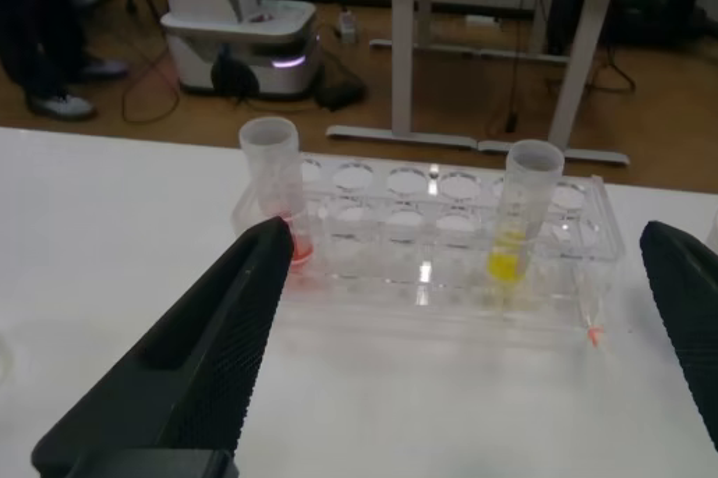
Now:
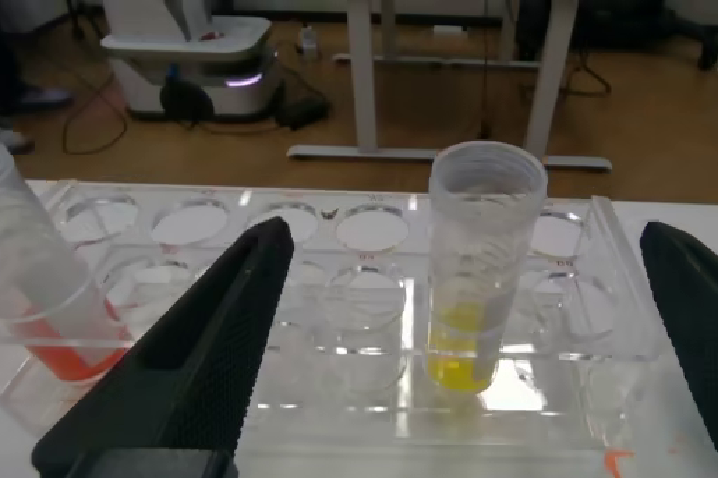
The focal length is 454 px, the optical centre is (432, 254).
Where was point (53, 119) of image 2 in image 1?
[112, 89]
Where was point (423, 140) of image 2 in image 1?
[452, 126]
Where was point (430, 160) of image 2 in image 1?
[458, 147]
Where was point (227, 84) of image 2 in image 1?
[273, 64]
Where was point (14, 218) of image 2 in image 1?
[291, 166]
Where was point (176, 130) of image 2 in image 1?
[224, 105]
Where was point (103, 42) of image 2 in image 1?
[163, 20]
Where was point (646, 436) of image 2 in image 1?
[615, 324]
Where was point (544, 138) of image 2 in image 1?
[567, 132]
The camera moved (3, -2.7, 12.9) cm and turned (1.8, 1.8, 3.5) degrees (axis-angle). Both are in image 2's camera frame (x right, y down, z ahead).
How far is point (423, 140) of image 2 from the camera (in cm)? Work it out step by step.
Same point in image 1: (452, 126)
Lens distortion: small
Without the rotation = (452, 126) rotated by (-1.8, -1.8, -3.5) degrees = (430, 141)
Disparity in x = 430 - 423 = 7 px, too small to triangulate
Estimated depth ≈ 179.5 cm
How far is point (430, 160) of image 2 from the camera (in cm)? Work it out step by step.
Same point in image 1: (458, 147)
Lens distortion: small
Without the rotation = (458, 147) rotated by (-1.8, -1.8, -3.5) degrees = (437, 161)
Disparity in x = 437 - 430 = 7 px, too small to triangulate
Estimated depth ≈ 166.1 cm
